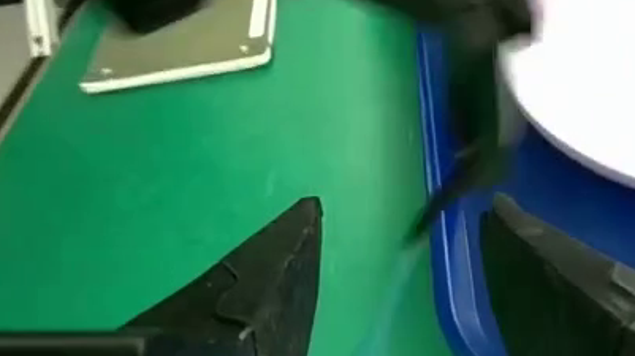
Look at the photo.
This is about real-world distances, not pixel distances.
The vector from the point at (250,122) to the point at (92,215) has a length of 0.14 metres.
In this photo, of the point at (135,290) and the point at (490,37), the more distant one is the point at (135,290).
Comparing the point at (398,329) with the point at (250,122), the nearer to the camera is the point at (398,329).
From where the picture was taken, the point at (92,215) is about 0.40 metres away.
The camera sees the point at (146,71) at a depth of 0.48 metres.
